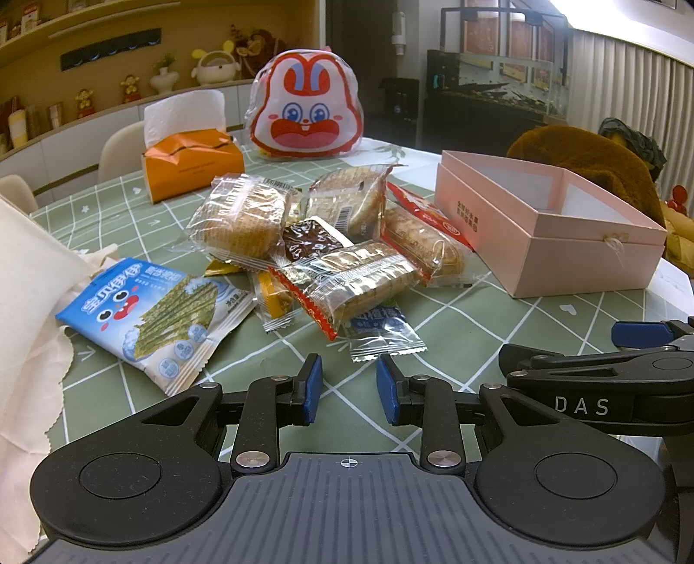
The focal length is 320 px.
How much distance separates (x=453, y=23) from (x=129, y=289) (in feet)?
9.527

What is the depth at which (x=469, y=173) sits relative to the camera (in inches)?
10.94

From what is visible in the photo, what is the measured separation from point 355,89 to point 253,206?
1.510 feet

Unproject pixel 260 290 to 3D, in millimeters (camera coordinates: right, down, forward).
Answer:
(-56, 2, 205)

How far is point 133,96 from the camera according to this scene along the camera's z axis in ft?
3.323

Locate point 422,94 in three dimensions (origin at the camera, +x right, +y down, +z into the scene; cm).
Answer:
(56.4, -144.1, 207.5)

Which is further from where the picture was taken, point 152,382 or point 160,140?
point 160,140

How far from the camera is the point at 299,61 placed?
0.472 meters

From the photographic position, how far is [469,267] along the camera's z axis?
10.21 inches

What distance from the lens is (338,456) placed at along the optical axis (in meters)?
0.063

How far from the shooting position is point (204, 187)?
0.443 meters

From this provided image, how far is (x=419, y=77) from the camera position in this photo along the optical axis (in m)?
2.008

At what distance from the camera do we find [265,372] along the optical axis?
0.171m

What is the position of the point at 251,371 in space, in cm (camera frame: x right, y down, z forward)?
(-5.3, 4.6, 17.0)

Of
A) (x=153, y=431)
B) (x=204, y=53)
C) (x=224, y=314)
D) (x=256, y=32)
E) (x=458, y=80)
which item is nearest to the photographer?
(x=153, y=431)

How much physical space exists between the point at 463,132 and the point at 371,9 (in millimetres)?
1344

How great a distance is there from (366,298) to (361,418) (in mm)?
67

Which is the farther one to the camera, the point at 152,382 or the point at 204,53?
the point at 204,53

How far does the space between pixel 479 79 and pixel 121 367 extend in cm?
253.4

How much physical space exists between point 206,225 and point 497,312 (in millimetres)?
212

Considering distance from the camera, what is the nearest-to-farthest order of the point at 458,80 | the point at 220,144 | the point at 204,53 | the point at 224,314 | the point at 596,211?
the point at 224,314 → the point at 596,211 → the point at 220,144 → the point at 204,53 → the point at 458,80

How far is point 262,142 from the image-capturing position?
52.9 cm

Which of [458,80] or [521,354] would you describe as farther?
[458,80]
